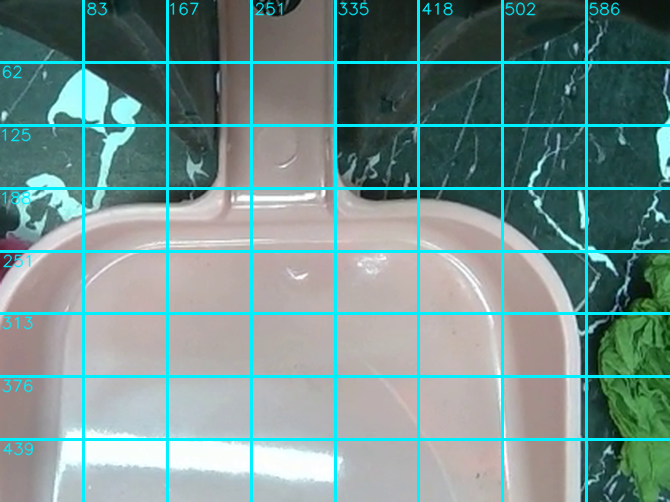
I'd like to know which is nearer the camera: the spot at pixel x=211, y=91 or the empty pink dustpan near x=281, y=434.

the spot at pixel x=211, y=91

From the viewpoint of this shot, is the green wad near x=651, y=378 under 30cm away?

yes

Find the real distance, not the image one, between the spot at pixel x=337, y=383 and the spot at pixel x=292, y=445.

2.0cm

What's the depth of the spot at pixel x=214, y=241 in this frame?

16.2cm

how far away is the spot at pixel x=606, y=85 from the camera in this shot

18.1cm

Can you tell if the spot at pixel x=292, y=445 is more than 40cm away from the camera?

no

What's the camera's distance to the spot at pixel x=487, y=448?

16.9cm

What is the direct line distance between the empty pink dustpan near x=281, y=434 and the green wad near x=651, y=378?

10.6cm

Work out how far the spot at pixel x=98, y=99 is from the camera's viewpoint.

16.1cm

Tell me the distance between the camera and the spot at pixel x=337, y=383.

16.7cm

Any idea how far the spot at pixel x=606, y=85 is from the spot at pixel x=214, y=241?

11.9cm

